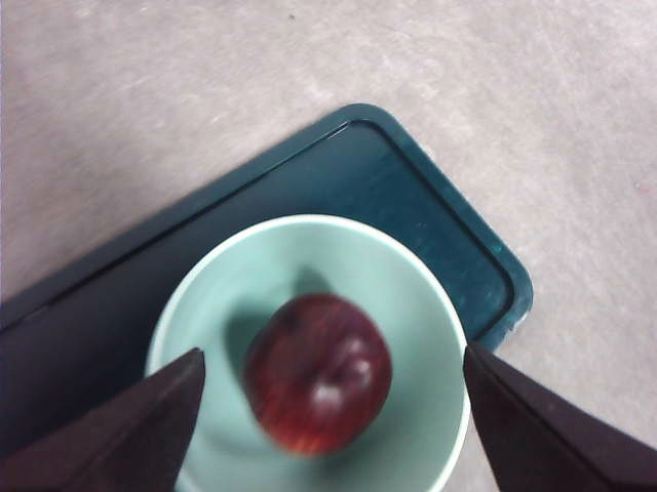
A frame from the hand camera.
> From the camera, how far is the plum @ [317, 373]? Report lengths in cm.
Approx. 17.4 centimetres.
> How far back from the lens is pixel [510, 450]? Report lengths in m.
Approx. 0.096 metres.
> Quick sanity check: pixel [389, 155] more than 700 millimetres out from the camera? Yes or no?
No.
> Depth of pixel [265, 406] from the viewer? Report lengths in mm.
Approx. 182 millimetres.
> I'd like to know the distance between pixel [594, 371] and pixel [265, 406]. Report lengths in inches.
Approx. 7.8 inches.
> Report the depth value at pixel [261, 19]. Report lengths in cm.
Approx. 30.3 centimetres.
